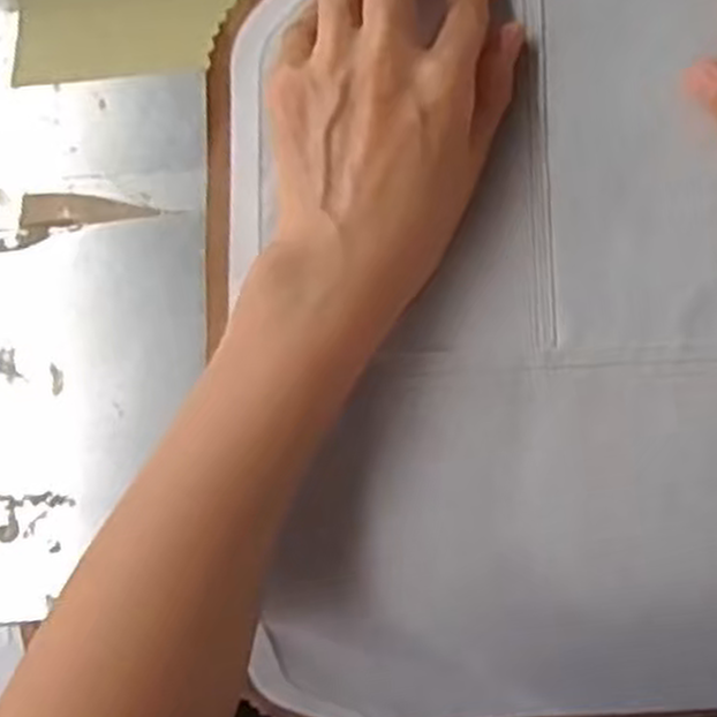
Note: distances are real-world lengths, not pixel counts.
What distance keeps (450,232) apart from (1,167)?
0.198 metres

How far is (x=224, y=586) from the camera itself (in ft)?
1.020

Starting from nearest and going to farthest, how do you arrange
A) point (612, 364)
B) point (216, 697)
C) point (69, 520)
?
point (216, 697), point (612, 364), point (69, 520)

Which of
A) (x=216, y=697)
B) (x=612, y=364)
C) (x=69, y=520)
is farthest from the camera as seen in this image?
(x=69, y=520)

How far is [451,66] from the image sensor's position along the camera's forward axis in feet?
1.110

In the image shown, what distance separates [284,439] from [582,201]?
14.7 centimetres

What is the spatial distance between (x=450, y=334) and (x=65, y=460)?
0.166 m

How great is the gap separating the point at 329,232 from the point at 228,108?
0.318 feet

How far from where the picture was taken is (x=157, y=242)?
0.403m

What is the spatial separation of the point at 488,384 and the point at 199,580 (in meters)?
0.131

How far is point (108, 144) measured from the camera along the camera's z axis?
0.415 metres

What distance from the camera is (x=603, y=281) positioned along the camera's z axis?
0.350 meters

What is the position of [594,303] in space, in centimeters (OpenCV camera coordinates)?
(9.1, -2.1, 35.0)

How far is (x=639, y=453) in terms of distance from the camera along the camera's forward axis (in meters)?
0.339

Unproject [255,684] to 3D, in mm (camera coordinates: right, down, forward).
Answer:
(-44, 141, 392)

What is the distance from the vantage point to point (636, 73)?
36.4 cm

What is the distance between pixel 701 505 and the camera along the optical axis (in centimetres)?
33.0

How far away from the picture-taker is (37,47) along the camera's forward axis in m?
0.428

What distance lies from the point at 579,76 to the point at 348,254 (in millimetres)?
125

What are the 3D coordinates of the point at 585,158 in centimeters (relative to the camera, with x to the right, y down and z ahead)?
(8.9, -7.7, 35.8)

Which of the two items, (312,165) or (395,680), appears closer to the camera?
(312,165)

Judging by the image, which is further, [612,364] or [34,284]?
[34,284]
